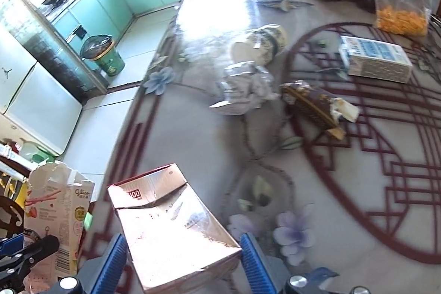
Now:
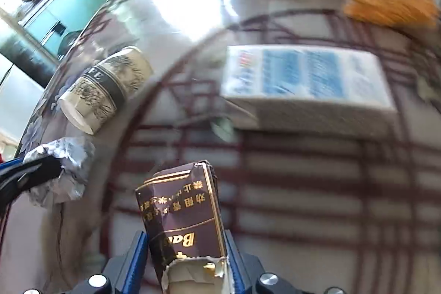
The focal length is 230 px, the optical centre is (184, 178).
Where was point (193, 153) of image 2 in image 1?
[333, 84]
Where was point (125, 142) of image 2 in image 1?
[285, 77]
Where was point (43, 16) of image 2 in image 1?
[66, 18]
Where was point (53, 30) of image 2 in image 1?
[75, 32]
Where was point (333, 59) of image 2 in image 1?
[385, 46]
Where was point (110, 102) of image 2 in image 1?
[271, 53]
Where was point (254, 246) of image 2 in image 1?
[377, 121]
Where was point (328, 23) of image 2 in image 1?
[369, 31]
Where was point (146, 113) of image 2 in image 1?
[291, 64]
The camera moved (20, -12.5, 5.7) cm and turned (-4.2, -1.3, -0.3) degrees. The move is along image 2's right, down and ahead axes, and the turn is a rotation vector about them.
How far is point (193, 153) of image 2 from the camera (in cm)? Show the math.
Match in image 1: (333, 84)
Lens distortion: too large to triangulate
Depth ≈ 17.1 cm
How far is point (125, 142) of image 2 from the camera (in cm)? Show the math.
Match in image 1: (285, 77)
Lens distortion: too large to triangulate
Depth ≈ 20.2 cm
